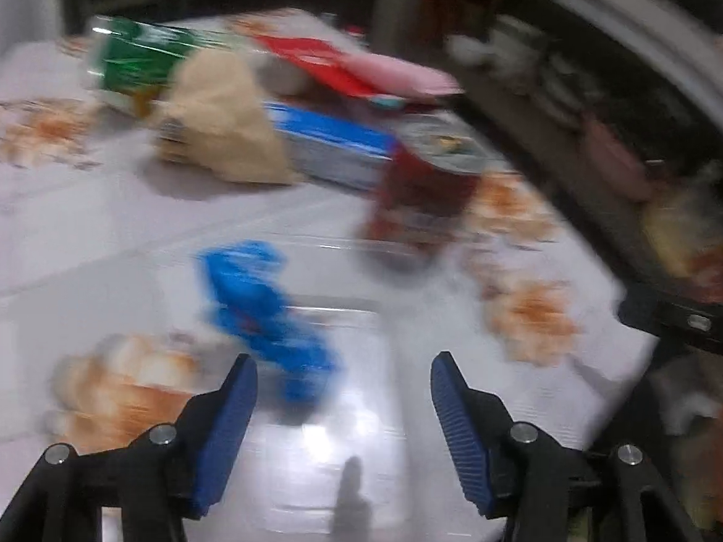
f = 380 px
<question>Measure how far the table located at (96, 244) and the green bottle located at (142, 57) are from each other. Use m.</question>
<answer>Approximately 0.163 metres.</answer>
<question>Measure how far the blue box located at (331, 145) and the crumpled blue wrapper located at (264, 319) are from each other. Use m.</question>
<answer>Approximately 0.166 metres.</answer>
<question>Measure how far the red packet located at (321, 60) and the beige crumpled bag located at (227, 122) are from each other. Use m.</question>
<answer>Approximately 0.199 metres.</answer>
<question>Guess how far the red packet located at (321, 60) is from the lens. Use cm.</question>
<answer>Roughly 37.4 centimetres.</answer>
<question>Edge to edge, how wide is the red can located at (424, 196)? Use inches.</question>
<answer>The red can located at (424, 196): about 2.2 inches.</answer>
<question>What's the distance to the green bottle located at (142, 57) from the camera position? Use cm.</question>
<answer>Roughly 25.0 centimetres.</answer>
